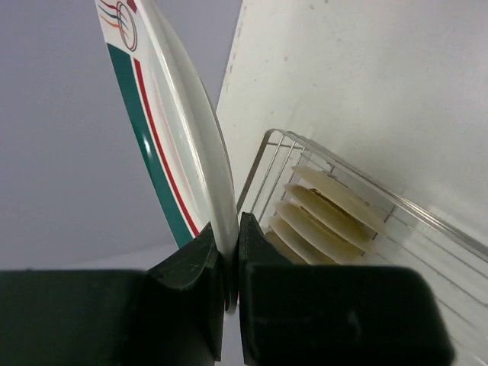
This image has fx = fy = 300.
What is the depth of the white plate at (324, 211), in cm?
36.5
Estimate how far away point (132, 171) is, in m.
0.61
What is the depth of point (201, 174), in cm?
10.7
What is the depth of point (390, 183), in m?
0.41
